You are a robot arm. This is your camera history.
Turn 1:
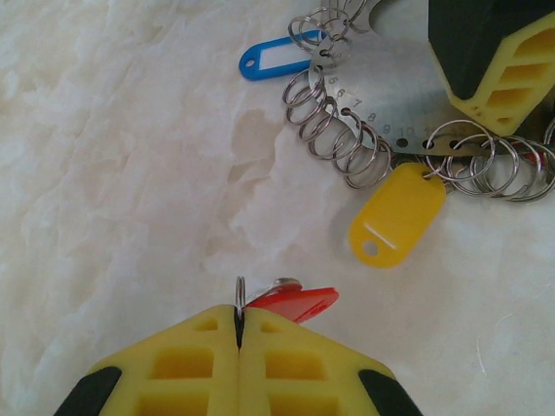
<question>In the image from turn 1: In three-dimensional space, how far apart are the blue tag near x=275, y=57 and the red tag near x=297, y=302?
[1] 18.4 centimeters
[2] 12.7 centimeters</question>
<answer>[2] 12.7 centimeters</answer>
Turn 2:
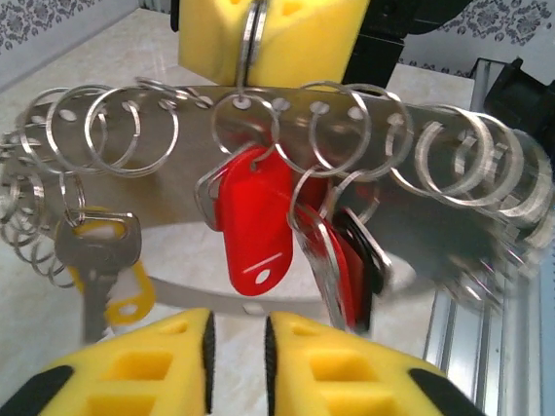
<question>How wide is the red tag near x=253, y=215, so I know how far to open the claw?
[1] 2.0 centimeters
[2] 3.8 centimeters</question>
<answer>[1] 2.0 centimeters</answer>
